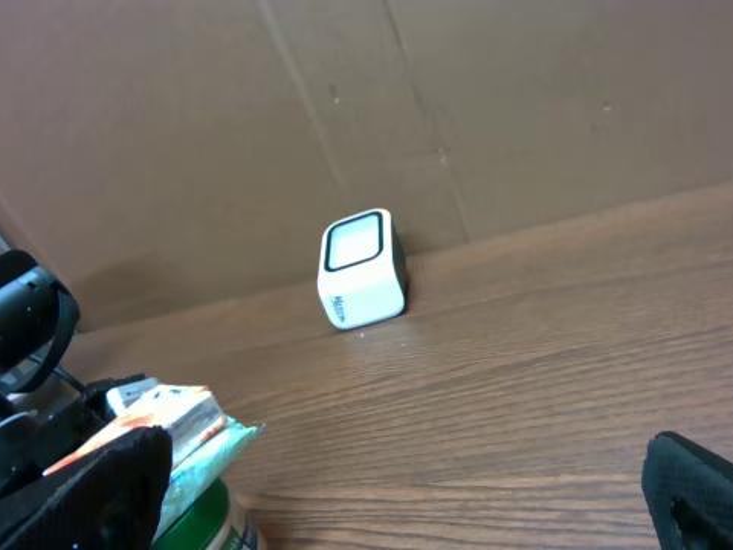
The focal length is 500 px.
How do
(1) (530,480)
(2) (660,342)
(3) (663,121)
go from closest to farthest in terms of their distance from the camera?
(1) (530,480), (2) (660,342), (3) (663,121)

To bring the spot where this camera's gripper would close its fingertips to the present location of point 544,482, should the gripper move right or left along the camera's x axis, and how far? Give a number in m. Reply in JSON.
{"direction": "right", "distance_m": 0.098}

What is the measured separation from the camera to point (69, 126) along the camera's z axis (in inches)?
30.08

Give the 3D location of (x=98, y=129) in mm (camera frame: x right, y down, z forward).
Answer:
(-387, -212, 750)

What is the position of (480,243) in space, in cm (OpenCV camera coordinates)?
(14.5, -4.0, 62.1)

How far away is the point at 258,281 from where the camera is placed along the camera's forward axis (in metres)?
0.80

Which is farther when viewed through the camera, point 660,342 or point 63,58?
point 63,58

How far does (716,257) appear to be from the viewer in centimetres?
39.9

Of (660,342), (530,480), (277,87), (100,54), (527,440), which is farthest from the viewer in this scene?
(100,54)

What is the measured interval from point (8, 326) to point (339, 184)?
0.41 metres

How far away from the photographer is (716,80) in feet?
1.51

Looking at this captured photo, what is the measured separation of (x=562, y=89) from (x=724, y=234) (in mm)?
219

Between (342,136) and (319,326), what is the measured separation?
0.780 feet

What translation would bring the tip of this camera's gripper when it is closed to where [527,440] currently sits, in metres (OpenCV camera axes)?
(0.098, 0.075, 0.225)

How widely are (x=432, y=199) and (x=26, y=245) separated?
759mm

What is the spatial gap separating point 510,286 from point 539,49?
0.25 m

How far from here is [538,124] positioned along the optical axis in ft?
1.77

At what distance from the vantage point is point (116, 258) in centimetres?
87.9

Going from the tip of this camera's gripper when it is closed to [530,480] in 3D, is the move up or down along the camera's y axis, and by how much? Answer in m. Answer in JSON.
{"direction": "down", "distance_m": 0.090}

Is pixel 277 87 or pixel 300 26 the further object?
pixel 277 87

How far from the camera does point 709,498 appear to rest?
71mm

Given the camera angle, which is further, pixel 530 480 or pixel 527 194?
pixel 527 194

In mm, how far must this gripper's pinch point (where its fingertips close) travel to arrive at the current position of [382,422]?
313

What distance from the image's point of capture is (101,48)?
677 mm

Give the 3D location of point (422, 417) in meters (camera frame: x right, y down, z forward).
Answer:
(0.044, 0.111, 0.383)

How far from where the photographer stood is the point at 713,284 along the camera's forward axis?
0.37m

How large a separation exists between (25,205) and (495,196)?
79.0 cm
